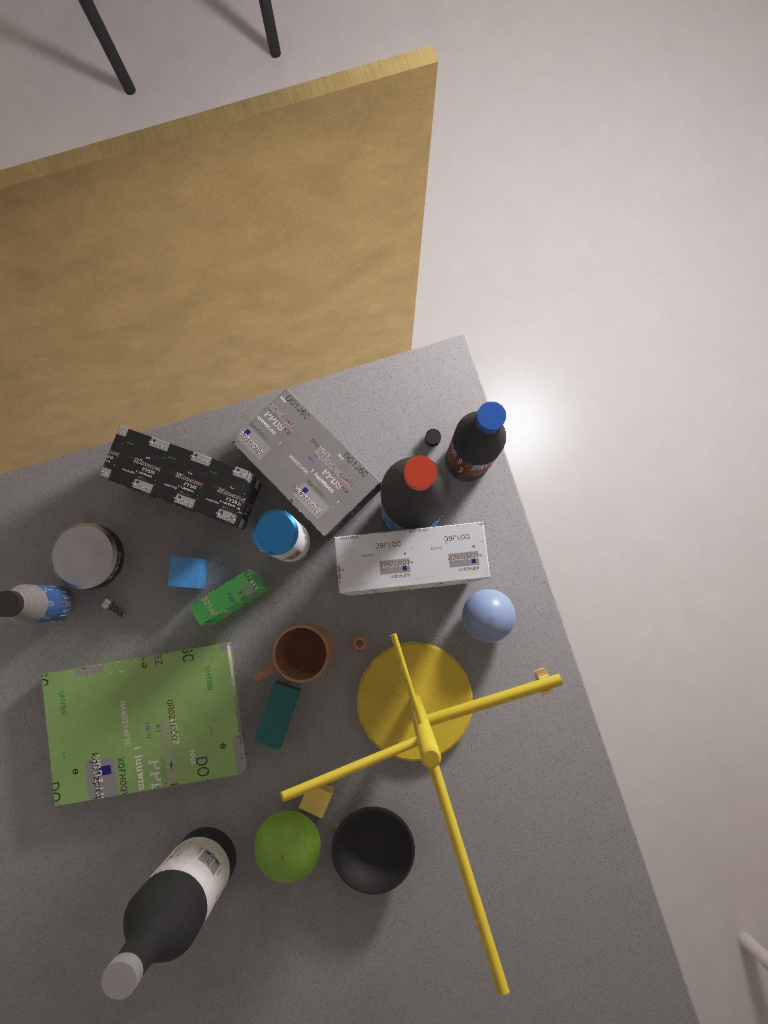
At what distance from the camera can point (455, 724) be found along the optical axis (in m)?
0.923

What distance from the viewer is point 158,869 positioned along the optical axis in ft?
2.587

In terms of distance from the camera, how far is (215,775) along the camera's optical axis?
2.968 feet

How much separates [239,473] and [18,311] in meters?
0.412

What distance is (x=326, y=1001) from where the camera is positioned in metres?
0.896

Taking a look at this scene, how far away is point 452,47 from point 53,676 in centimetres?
178.0

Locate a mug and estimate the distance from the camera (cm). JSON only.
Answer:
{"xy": [300, 653], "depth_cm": 94.5}

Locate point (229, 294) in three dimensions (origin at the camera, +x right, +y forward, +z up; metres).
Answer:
(-0.240, 1.134, 0.337)

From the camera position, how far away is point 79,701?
917 millimetres

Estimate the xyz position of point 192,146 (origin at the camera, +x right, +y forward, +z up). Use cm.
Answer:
(-20.6, 78.6, 39.3)

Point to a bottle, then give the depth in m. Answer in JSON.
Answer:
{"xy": [414, 494], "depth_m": 0.715}

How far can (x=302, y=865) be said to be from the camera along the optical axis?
85.3 centimetres

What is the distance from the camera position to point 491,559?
964mm

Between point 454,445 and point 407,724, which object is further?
point 407,724

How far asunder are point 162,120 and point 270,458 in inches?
53.76

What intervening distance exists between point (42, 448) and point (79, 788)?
0.864 metres

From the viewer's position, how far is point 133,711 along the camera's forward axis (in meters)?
0.915
